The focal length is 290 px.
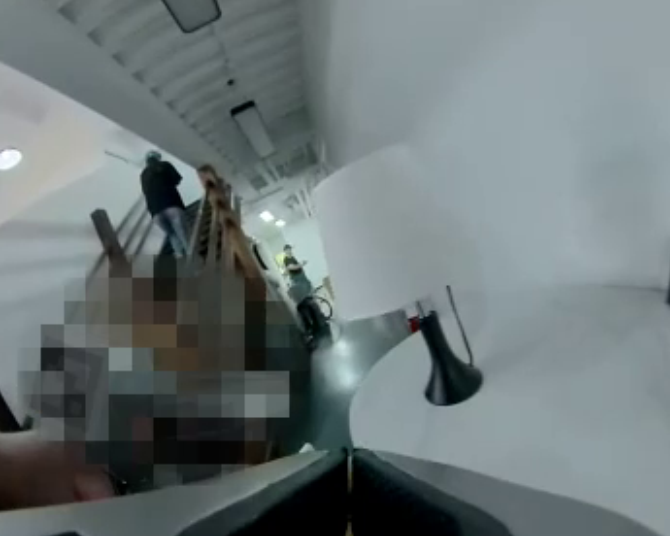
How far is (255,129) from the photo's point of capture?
8.571 feet

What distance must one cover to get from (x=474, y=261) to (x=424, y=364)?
0.656 meters

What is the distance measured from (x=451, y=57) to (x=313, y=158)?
163.94 inches

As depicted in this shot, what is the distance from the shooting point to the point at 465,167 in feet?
2.836

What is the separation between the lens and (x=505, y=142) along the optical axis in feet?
2.077

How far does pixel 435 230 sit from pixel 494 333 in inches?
13.20

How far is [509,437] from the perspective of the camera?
27.5 centimetres

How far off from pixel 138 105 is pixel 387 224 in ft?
7.568

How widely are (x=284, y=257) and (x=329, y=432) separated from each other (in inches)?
138.34

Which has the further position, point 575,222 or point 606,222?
point 575,222

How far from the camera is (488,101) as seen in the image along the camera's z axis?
62.7cm

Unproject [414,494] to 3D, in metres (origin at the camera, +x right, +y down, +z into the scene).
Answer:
(0.021, 0.061, 0.063)

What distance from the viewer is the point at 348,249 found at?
34.5cm

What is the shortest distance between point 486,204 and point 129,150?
513.4 centimetres

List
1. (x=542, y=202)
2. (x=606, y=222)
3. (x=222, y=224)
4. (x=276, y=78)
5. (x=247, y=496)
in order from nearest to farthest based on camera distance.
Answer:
(x=247, y=496), (x=606, y=222), (x=542, y=202), (x=276, y=78), (x=222, y=224)

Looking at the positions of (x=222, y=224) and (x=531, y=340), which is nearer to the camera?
(x=531, y=340)

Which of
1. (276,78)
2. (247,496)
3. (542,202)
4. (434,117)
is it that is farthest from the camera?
(276,78)

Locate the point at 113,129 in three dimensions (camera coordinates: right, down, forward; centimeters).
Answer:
(-302.8, -198.7, 339.1)

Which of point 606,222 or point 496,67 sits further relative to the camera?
point 496,67

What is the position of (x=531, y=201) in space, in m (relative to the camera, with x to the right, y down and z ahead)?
(0.474, -0.176, 0.630)

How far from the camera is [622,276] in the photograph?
0.420 meters

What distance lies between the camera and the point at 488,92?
1.999 feet

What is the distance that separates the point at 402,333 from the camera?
274.0 centimetres
